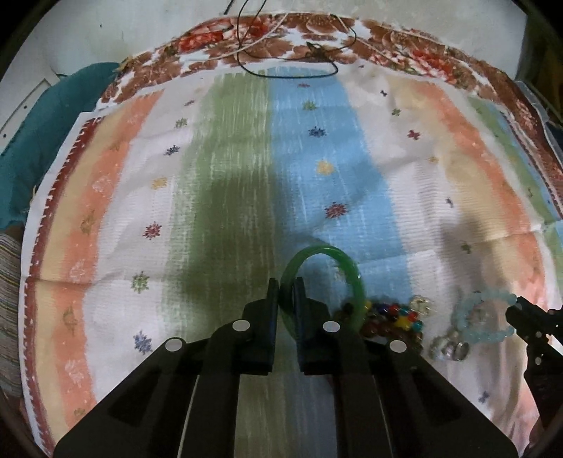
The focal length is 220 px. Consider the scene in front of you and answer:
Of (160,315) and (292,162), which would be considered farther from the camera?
(292,162)

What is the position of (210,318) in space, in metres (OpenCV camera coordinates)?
(-0.061, 0.070, 0.160)

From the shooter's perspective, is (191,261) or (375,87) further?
(375,87)

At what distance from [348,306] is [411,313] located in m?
0.054

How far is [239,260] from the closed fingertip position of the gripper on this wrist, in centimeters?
6.5

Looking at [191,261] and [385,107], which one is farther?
[385,107]

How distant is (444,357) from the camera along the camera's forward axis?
131mm

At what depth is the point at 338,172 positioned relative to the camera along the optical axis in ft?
0.714

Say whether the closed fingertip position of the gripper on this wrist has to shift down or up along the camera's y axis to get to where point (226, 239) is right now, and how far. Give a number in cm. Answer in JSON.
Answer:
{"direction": "up", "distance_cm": 2.8}

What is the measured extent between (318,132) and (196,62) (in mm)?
400

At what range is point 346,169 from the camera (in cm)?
21.9

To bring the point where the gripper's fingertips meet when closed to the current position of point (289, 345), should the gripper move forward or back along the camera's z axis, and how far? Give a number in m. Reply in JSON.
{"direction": "forward", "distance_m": 0.021}

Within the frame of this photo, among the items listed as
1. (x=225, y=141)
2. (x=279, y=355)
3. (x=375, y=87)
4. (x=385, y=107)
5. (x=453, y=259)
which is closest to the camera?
(x=279, y=355)

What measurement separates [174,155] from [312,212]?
7.46 inches

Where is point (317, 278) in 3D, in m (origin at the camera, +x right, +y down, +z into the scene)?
(0.026, 0.037, 0.173)

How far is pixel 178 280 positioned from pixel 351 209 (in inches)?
6.73

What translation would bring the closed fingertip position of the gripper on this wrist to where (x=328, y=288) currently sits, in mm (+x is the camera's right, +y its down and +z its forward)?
(35, 10, 38)

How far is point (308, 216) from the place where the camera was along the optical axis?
0.645ft

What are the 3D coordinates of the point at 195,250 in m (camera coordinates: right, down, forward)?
(-0.081, 0.016, 0.185)

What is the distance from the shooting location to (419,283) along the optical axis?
163 mm

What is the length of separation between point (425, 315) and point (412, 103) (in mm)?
345

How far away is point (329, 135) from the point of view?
0.797 feet

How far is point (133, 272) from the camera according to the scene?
173mm

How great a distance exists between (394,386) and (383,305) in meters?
0.116

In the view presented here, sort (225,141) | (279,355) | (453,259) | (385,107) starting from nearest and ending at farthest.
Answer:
1. (279,355)
2. (453,259)
3. (225,141)
4. (385,107)

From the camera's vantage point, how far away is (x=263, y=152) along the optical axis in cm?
23.2

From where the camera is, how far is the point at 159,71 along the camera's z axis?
366 mm
